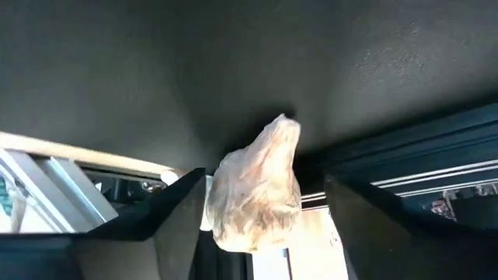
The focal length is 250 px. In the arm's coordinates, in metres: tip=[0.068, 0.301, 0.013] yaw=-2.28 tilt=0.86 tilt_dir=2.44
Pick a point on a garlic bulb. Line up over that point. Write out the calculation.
Garlic bulb: at (257, 190)
Where the gripper would land: (272, 182)
Error right in the picture ≈ -0.007 m
Error up in the picture ≈ -0.002 m
Picture right, in the arm's axes = (cos(yaw), sin(yaw)) = (cos(-2.28), sin(-2.28)) = (-0.651, -0.759)
Picture up, in the arm's axes = (-sin(yaw), cos(yaw)) = (0.759, -0.651)
Move = error right × picture right + error up × picture up = -0.007 × (-0.651, -0.759) + (-0.002) × (0.759, -0.651) = (0.003, 0.007) m
Target = tip + move = (0.068, 0.301) + (0.003, 0.007) = (0.071, 0.308) m
Length of the move = √(0.003² + 0.007²) = 0.008 m
Lined up before moving (within 0.02 m)? 0.008 < 0.02, so yes
